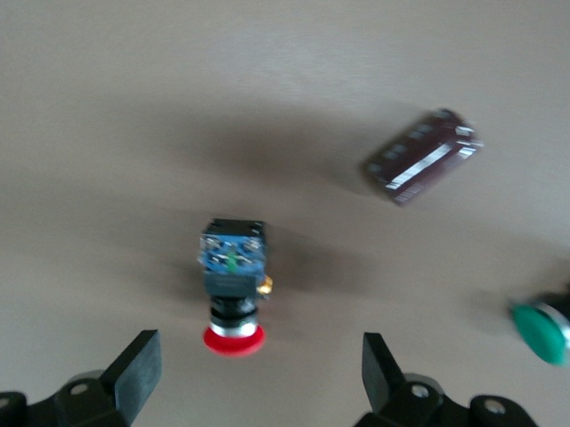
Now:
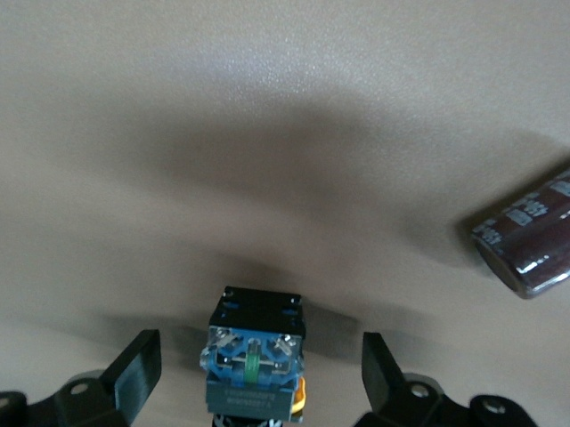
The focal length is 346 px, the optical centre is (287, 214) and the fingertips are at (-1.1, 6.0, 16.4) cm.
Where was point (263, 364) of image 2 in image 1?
[239, 259]
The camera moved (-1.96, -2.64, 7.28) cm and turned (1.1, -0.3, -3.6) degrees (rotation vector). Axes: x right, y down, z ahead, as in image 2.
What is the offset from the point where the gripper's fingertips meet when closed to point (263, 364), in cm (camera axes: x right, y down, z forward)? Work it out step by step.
In image 1: (239, 259)
Lens distortion: small
With the camera's turn undone = (239, 259) rotated by (-1.1, 0.3, 3.6) degrees = (238, 263)
Shift in y = 263 − 364 = -101 px
Pixels from centre = 263 − 214 = 49 px
Depth = (focal length × move down − pixels from centre × move ahead) ÷ shift = (346 × (-2.64) − 49 × 7.28) ÷ (-101) = (-913.44 − 356.72) ÷ (-101) = -1270.16 ÷ (-101) = 12.6 cm
Right of the camera = (x − centre x) × depth ÷ focal length = (263 − 287) × 12.6 ÷ 346 = -0.9 cm
Down from the camera = (y − centre y) × depth ÷ focal length = (364 − 214) × 12.6 ÷ 346 = 5.5 cm
Offset = (right, down, depth) − fingertips = (-0.9, 5.5, 12.6) − (-1.1, 6.0, 16.4) = (0.2, -0.5, -3.8) cm
Would closing now pinch that exact spot? maybe
